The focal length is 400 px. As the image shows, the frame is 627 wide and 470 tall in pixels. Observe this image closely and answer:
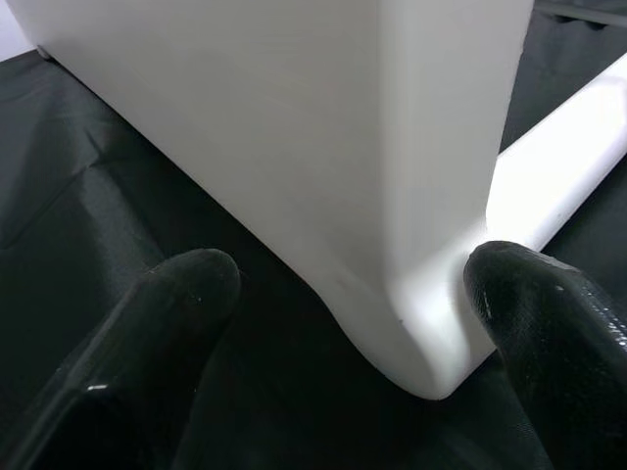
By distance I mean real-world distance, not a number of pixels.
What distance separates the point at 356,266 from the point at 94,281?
0.435ft

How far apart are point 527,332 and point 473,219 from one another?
0.04 metres

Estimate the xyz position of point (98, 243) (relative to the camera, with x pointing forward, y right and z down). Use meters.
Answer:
(0.193, -0.108, 0.004)

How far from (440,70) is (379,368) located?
97 millimetres

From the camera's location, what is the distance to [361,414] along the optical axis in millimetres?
124

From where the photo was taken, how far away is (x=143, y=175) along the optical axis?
0.744ft

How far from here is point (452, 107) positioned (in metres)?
0.07

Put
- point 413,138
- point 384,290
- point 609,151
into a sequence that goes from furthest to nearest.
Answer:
point 609,151 → point 384,290 → point 413,138

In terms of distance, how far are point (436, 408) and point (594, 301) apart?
7.2 centimetres

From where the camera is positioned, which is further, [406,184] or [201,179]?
[201,179]

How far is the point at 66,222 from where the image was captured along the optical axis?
20.6 cm

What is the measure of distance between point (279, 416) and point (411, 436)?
0.134 feet

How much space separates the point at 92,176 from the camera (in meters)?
0.23

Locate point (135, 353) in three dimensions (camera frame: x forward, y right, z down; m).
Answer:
(0.060, -0.028, 0.018)

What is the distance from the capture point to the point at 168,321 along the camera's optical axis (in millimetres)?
67

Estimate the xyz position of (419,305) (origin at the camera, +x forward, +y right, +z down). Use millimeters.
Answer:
(101, 26, 18)

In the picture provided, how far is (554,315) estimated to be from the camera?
67 mm

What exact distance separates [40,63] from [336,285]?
410mm

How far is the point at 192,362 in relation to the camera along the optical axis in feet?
0.24

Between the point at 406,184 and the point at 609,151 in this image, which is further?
the point at 609,151

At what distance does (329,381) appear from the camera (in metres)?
0.13

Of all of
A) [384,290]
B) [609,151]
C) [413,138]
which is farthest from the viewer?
[609,151]
